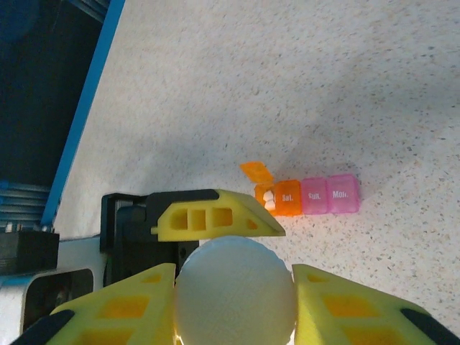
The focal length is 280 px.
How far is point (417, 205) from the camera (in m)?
0.267
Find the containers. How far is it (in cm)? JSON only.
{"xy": [309, 196], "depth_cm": 30.2}
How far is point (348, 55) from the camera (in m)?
0.327
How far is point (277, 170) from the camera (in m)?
0.352
